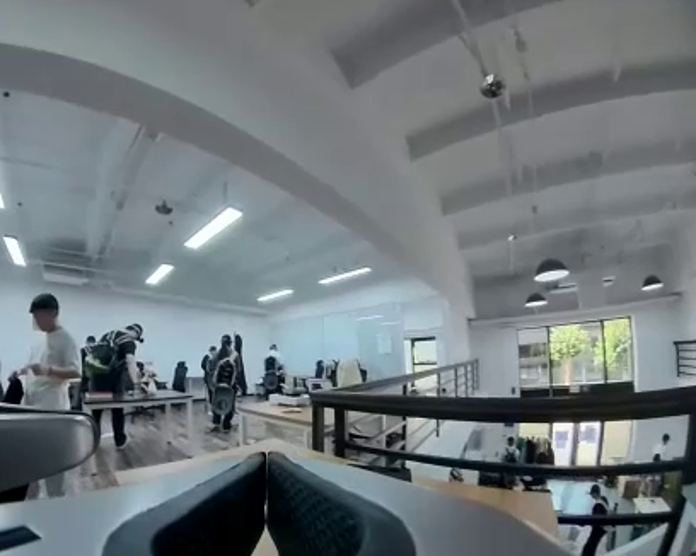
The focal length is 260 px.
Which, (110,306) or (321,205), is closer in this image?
(321,205)

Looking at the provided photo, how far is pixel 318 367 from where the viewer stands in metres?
5.635

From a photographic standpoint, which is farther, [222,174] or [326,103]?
[222,174]

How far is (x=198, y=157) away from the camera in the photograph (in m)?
2.749

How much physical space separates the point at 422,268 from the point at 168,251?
4.830 meters

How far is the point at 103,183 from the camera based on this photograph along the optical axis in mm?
2399

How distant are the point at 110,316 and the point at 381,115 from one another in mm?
5948

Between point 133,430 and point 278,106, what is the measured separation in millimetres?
4493

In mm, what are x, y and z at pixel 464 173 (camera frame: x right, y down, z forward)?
(1783, -1584, 3936)

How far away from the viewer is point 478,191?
4342 mm

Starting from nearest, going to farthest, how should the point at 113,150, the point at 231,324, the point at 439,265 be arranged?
1. the point at 113,150
2. the point at 439,265
3. the point at 231,324

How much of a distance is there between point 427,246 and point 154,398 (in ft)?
11.810

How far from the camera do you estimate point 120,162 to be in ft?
7.484

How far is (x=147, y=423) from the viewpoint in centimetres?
295.4

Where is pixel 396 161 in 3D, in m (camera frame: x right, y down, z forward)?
(0.586, -1.329, 3.017)

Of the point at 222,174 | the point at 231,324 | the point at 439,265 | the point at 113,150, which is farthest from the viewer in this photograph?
the point at 231,324

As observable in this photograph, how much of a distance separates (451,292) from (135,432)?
5603 millimetres

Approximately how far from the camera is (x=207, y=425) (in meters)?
3.371

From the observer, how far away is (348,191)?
1765mm

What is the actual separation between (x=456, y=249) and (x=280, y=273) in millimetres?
4152

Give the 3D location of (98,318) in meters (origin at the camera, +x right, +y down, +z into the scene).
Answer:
(-5.041, 0.603, 3.646)

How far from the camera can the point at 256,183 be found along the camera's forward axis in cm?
352.5

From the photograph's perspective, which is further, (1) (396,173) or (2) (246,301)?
(2) (246,301)
